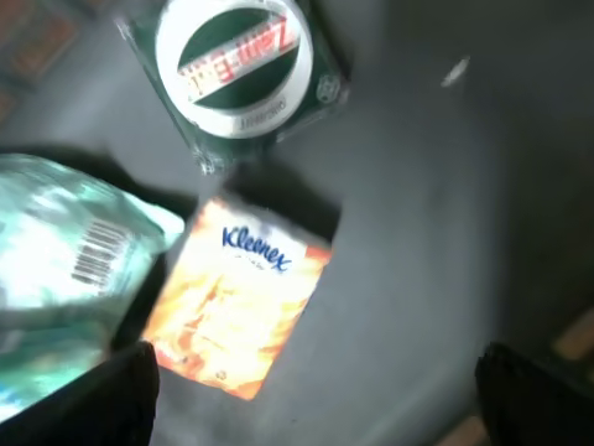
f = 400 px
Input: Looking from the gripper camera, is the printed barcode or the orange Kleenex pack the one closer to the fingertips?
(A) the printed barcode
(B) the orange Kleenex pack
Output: (B) the orange Kleenex pack
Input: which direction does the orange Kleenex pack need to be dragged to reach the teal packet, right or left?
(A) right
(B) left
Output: (B) left
